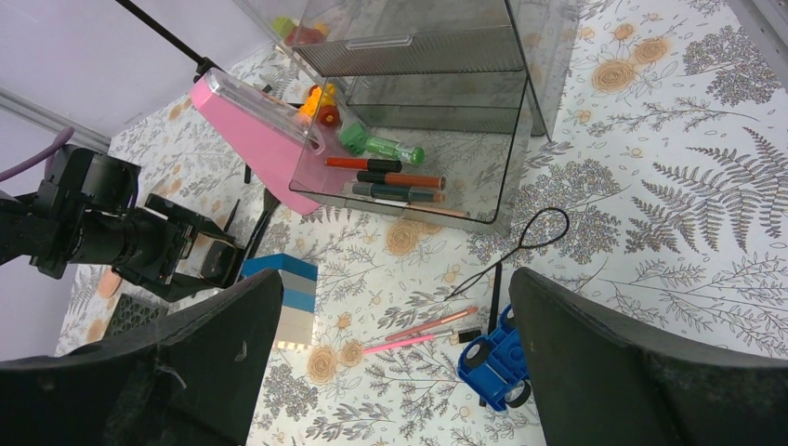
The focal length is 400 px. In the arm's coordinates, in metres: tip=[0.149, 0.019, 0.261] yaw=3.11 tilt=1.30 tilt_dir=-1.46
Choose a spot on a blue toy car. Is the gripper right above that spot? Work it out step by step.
Blue toy car: pixel (493, 369)
Where the gripper would land: (533, 345)
Error right in the image ≈ -0.028 m
Error up in the image ≈ -0.021 m
Image right, in the arm's axes = (cos(yaw), sin(yaw)) = (cos(3.11), sin(3.11)) = (-1.000, 0.032)
Image up, in the arm's axes = (-sin(yaw), cos(yaw)) = (-0.032, -1.000)
Move = error right × image right + error up × image up = -0.028 × (-1.000, 0.032) + (-0.021) × (-0.032, -1.000) = (0.029, 0.020) m
Goal = tip + move = (0.149, 0.019) + (0.029, 0.020) = (0.178, 0.039) m
Distance to move = √(0.029² + 0.020²) = 0.035 m
Lined up (within 0.02 m)? 0.035 ≥ 0.02, so no
